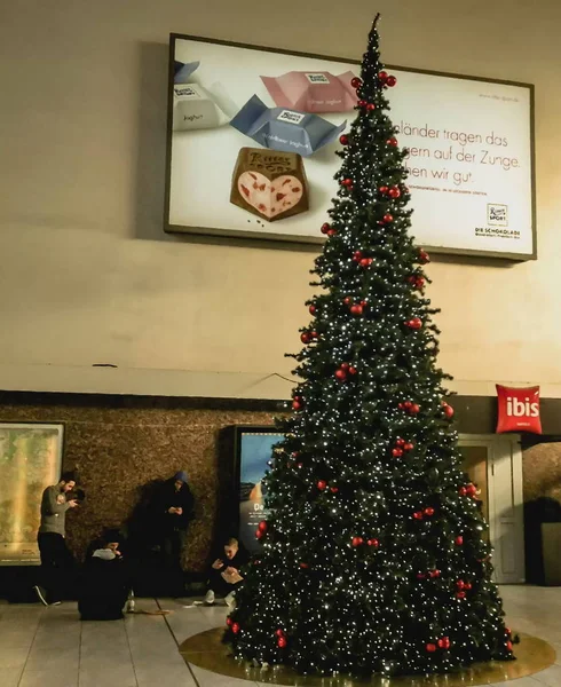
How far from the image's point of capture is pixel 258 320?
35.9 ft

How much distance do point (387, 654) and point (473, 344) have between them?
6575mm

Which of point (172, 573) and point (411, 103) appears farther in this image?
point (411, 103)

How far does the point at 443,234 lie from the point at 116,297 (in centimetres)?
496

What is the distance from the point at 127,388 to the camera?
10.2 meters

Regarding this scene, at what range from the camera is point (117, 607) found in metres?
8.17

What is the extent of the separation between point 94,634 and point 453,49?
10073 millimetres

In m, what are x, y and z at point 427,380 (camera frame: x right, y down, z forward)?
(1.23, 0.31, 6.40)

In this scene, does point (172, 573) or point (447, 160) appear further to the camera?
point (447, 160)

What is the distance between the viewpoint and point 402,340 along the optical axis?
21.1 ft

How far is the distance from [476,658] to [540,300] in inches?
279

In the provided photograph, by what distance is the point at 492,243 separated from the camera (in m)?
11.7

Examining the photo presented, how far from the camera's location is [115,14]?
11.1 meters

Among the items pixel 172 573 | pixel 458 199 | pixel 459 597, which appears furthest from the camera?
pixel 458 199

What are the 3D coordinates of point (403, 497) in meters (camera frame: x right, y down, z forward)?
(0.98, 1.23, 6.11)

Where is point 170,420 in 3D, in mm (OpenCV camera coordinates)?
(-1508, 1055, 10453)

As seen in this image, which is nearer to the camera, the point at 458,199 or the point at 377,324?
the point at 377,324

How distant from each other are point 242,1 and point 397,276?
698 cm

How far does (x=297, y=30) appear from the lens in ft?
38.5

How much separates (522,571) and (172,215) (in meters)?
7.36

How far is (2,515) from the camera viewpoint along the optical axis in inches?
382

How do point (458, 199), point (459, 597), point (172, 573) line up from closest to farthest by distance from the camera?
point (459, 597), point (172, 573), point (458, 199)

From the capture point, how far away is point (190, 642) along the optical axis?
23.2 ft
